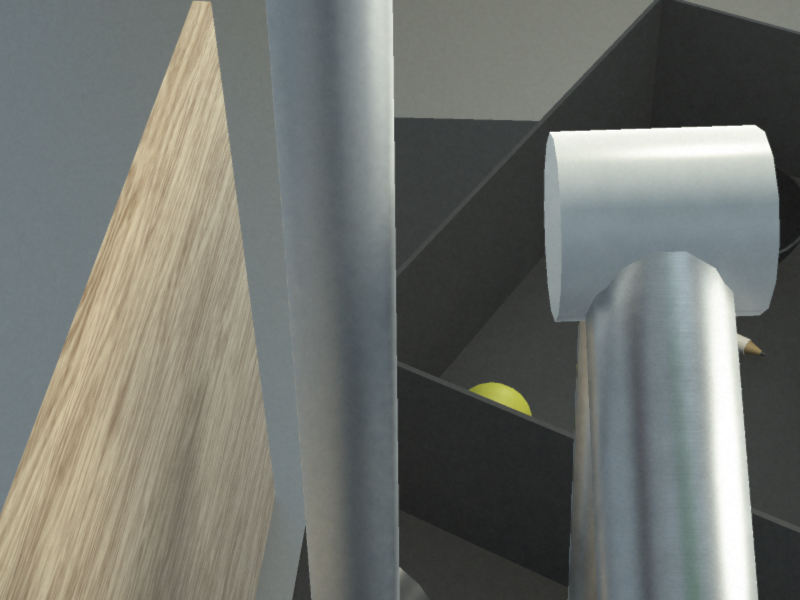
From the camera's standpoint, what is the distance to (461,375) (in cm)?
138.6

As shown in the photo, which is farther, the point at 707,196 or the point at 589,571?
the point at 589,571

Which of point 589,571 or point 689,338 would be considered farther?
point 589,571

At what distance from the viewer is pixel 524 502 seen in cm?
117.2

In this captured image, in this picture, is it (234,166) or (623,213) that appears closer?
(623,213)

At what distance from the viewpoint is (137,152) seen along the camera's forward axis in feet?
4.708

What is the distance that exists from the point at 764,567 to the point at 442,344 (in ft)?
1.311

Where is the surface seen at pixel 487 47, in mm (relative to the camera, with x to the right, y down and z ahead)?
(176, -507, 3048)

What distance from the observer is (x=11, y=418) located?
2308 mm

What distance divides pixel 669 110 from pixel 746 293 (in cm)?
89.8

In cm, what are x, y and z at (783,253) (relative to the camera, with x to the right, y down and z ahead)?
(35.6, -4.3, 141.0)

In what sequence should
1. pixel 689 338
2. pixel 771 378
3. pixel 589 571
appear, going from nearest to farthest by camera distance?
1. pixel 689 338
2. pixel 589 571
3. pixel 771 378

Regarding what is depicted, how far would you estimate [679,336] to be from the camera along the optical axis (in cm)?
73.2

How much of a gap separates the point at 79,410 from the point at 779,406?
607 mm

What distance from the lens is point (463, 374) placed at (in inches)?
54.62

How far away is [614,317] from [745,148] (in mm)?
109

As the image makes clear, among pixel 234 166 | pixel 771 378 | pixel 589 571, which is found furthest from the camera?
pixel 234 166

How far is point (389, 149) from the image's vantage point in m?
0.732

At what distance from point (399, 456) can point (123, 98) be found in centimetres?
188.0

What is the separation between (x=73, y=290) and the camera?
252.7cm

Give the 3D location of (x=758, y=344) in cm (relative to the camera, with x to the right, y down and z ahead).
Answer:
(33.2, 4.1, 140.4)

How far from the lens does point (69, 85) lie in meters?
2.994

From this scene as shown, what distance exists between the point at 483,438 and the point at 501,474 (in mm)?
35
